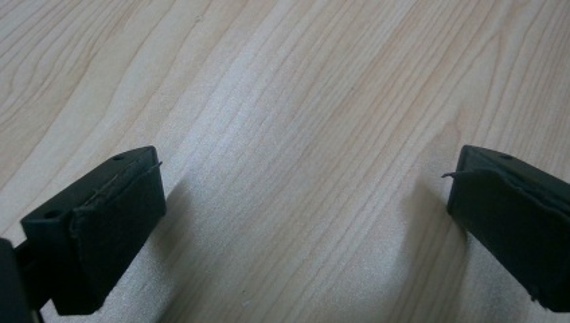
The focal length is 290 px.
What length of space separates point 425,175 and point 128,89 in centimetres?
11.5

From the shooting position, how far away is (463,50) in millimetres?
120

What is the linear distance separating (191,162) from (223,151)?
0.012 metres

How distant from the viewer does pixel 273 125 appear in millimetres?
107

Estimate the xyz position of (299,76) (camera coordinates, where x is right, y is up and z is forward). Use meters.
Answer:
(0.006, 0.034, 0.116)

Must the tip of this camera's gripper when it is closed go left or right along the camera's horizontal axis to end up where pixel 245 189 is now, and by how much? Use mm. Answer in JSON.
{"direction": "left", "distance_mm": 23}

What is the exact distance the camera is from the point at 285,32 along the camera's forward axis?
125 millimetres

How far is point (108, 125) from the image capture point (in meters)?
0.107

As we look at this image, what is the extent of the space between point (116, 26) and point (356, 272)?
0.453ft

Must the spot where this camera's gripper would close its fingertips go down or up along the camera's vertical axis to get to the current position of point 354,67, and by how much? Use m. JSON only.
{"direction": "up", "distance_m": 0.045}

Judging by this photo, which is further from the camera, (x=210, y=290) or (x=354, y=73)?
(x=354, y=73)

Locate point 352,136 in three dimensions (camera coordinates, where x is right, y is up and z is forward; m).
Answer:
(0.024, 0.009, 0.105)

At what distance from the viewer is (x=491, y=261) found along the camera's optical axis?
0.089 m

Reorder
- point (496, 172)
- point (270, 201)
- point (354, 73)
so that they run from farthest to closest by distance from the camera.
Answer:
point (354, 73), point (270, 201), point (496, 172)

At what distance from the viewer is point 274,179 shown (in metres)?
0.099

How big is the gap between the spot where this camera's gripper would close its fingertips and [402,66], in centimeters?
6.0

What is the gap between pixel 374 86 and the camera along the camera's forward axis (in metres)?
0.114

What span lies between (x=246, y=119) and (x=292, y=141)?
1.9 cm

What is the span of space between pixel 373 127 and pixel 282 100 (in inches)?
1.38

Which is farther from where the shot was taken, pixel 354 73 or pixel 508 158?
pixel 354 73

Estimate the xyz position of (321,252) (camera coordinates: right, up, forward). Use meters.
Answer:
(0.011, -0.028, 0.090)

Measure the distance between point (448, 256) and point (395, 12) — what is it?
0.103m

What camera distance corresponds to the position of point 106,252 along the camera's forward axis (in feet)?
0.199

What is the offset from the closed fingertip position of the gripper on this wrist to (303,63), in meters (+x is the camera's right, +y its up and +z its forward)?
(-0.002, 0.047, 0.005)

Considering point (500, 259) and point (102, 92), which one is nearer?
point (500, 259)

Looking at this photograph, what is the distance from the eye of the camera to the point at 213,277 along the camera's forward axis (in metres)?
0.087

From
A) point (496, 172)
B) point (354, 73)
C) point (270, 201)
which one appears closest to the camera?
point (496, 172)
